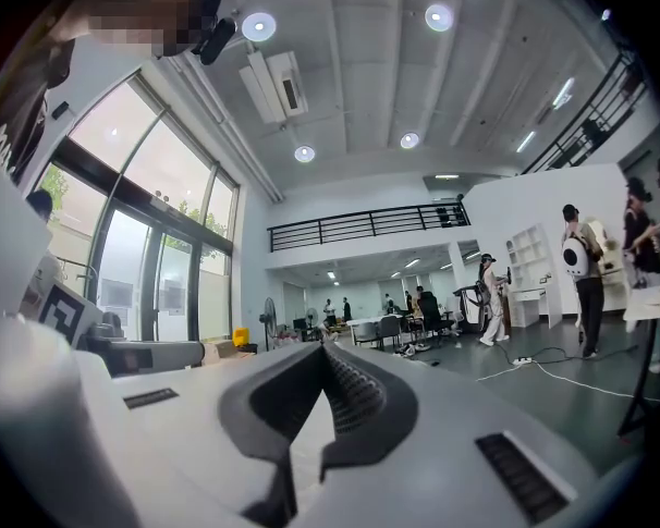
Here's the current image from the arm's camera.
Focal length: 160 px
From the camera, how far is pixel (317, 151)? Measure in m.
4.81 m
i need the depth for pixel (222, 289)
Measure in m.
3.05 m
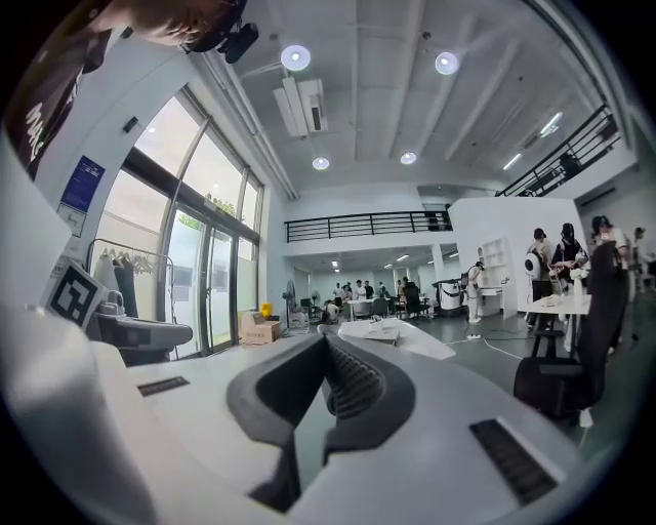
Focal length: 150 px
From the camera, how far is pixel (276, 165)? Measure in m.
4.09 m
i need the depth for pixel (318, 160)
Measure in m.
4.28 m
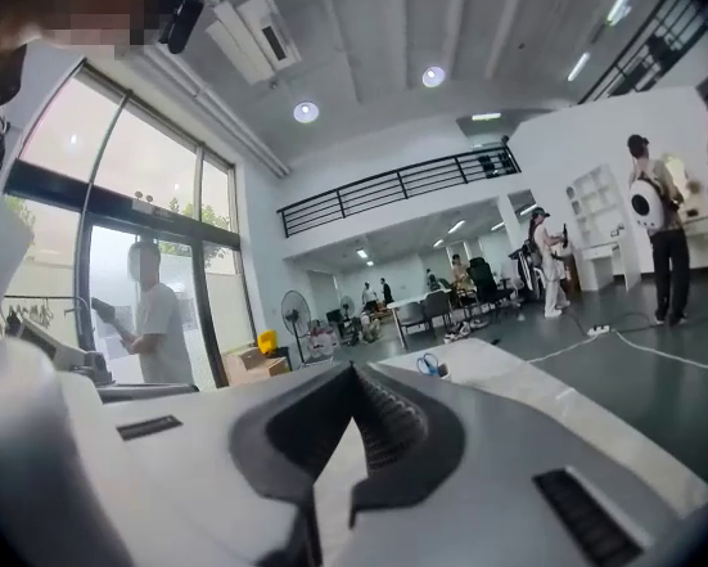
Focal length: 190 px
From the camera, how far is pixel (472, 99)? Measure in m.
3.50 m
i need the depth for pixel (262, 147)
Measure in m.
3.48 m
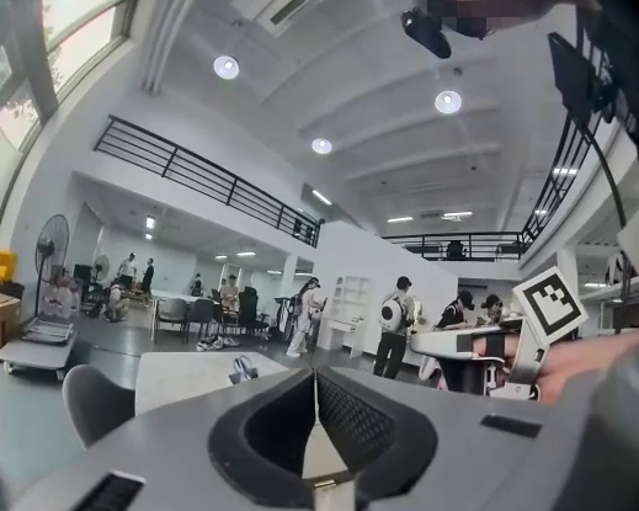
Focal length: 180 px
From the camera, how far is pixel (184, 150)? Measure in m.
3.16 m
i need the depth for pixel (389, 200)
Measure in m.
7.88 m
